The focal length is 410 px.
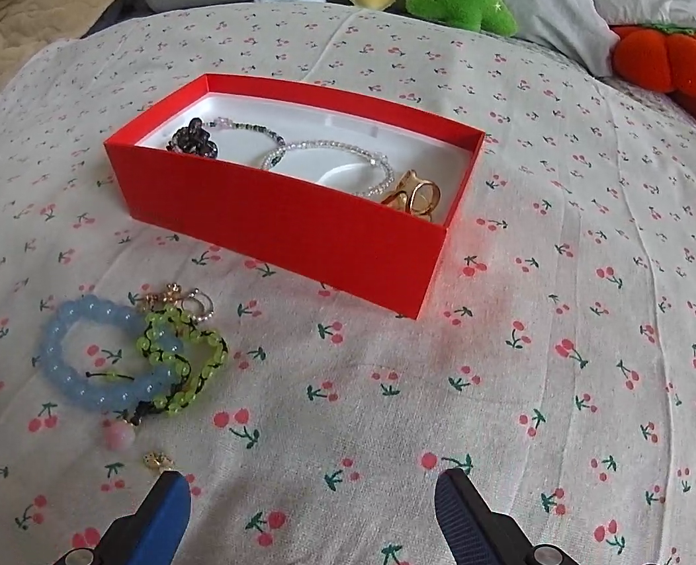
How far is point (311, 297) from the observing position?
18.4 cm

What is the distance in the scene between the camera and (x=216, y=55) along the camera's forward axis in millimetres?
377

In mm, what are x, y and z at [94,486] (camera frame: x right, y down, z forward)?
(-94, 71, 114)

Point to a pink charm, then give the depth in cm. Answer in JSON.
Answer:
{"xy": [116, 433], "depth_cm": 13.2}

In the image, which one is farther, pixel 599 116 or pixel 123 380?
pixel 599 116

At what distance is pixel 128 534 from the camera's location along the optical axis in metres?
0.066

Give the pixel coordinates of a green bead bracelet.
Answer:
[186,355]

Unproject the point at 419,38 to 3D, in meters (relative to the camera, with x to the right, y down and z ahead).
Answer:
(0.079, -0.262, 0.372)

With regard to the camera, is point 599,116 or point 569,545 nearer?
point 569,545

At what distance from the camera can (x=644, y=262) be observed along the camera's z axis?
21.7 centimetres

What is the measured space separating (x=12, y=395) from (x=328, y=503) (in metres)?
0.151

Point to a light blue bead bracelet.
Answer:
(80, 360)

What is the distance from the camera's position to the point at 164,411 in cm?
14.1

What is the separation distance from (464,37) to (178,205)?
14.35 inches

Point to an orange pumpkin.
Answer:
[682, 59]

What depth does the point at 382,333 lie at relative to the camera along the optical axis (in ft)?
0.568

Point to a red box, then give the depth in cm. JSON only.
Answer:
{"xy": [284, 222], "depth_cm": 17.3}

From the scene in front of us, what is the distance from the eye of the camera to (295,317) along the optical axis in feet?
0.574

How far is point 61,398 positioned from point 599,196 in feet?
1.190

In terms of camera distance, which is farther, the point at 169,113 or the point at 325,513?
the point at 169,113

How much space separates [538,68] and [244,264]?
0.377 meters

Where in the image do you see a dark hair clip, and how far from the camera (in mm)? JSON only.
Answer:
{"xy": [193, 140], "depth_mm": 188}

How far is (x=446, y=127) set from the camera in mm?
202
